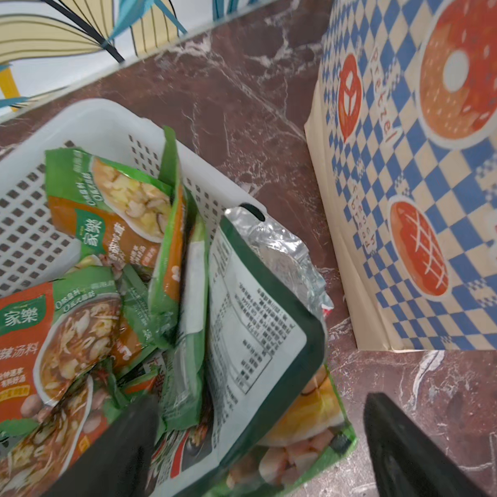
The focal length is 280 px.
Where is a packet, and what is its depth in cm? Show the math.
Position in the image: (43, 335)
Edge pixels: (29, 288), (67, 390)
Size in pixels = sqrt((67 - 29)**2 + (390 - 288)**2) = 109 px
Physical size ~ 10.4 cm
Distance from the camera = focal length * physical size / size in pixels = 280 * 10.4 / 109 = 26.7 cm
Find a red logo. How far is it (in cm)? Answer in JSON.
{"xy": [350, 94], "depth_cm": 19.2}
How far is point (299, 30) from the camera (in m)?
0.443
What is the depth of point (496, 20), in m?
0.084
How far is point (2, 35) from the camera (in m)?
0.335
